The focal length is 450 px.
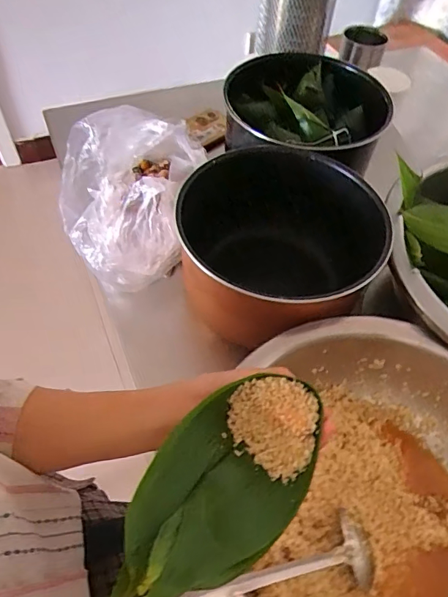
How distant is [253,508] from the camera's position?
0.289m

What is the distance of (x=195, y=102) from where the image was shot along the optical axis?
90.6cm

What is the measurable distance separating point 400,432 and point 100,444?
0.328 meters

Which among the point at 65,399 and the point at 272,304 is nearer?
the point at 65,399

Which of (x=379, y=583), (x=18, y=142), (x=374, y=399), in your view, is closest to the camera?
(x=379, y=583)

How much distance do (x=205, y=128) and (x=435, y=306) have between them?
52.6cm

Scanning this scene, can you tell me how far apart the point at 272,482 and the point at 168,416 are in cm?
8.7

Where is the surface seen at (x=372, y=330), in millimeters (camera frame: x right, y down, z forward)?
(151, 33, 462)

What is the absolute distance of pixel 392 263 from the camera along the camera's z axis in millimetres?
465

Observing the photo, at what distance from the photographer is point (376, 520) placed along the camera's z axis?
43.3 cm

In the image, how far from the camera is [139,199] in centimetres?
50.8

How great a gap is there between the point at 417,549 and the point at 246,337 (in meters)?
0.260

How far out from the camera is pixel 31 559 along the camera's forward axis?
0.304 metres

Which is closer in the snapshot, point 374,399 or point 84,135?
point 374,399

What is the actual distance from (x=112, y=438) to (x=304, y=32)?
0.663m

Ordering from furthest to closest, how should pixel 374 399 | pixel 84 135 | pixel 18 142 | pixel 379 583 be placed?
pixel 18 142 > pixel 84 135 > pixel 374 399 > pixel 379 583

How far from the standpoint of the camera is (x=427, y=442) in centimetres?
48.8

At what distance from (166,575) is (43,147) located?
66.27 inches

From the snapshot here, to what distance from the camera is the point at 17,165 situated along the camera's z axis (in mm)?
1731

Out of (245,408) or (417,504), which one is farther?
(417,504)

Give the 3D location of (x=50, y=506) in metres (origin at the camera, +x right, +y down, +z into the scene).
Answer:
(-0.135, 0.162, 0.354)

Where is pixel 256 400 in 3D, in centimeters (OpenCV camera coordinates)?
(2.4, 7.5, 33.3)

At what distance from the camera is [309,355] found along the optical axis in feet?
1.541
